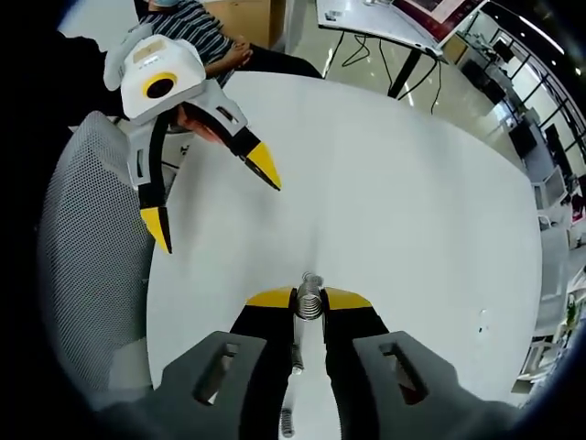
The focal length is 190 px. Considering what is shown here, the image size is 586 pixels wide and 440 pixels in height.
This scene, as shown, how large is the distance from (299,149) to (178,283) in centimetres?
25.6

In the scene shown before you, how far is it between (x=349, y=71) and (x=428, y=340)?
203.1cm

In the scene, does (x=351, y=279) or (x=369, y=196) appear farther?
(x=369, y=196)

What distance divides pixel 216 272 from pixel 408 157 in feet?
1.175

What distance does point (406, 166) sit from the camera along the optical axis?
0.299 metres

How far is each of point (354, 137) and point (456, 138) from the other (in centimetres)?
30.7

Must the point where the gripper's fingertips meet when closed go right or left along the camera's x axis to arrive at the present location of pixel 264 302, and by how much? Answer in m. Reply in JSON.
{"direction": "left", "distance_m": 0.023}

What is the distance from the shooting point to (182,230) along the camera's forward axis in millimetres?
224

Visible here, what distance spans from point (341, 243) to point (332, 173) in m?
0.101

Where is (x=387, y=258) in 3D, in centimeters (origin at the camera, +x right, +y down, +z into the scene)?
(11.8, 6.5, 24.0)

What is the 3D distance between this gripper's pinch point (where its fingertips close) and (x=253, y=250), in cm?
12.0

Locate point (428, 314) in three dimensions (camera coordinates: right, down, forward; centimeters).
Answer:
(19.0, 15.6, 21.4)

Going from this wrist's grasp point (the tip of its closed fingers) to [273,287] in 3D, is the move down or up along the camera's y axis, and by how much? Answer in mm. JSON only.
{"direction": "down", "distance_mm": 28}

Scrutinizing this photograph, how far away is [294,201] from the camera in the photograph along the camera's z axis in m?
0.255

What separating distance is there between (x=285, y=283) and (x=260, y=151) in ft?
0.488

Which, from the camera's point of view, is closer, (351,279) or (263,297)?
(263,297)

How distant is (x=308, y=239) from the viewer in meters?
0.239

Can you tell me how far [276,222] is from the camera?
243 mm

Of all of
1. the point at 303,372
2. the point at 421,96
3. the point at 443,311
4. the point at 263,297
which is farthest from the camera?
the point at 421,96

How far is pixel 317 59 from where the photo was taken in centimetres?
155.5

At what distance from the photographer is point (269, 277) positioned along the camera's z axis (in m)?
0.217

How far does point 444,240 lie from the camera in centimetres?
26.1

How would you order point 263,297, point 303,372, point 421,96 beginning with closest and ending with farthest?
point 263,297
point 303,372
point 421,96

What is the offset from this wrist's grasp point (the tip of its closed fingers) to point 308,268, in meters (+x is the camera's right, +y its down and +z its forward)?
(0.005, 0.007, 0.101)

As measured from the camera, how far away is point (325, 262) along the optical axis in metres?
0.231

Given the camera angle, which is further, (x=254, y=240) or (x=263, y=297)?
(x=254, y=240)

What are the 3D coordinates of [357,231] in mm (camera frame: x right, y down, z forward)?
(75, 27, 250)
